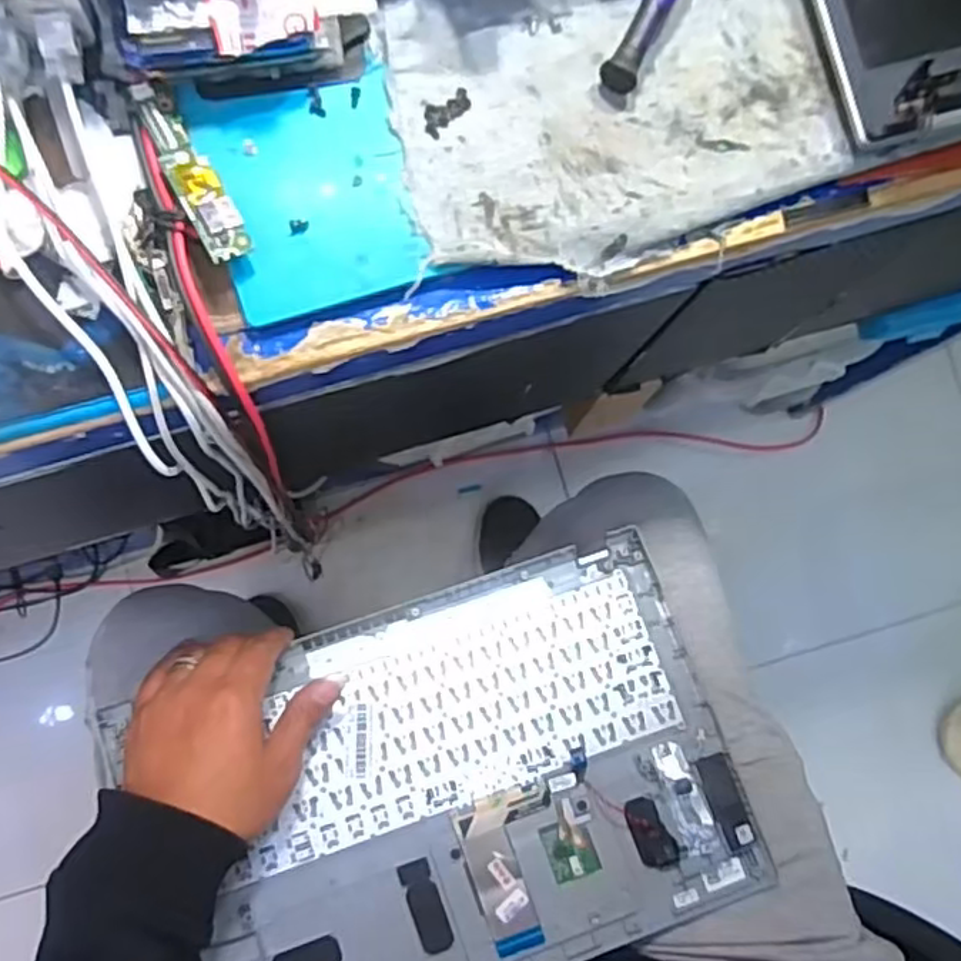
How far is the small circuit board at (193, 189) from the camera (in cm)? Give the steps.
Endpoints: (143, 96), (238, 259)
Actual size ≈ 7.5 cm
Size in pixels = √((238 − 143)² + (259 − 96)²) = 189 px
Focal length ≈ 820 px
Depth = focal length × actual size ÷ size in pixels = 820 × 7.5 ÷ 189 = 32.5 cm
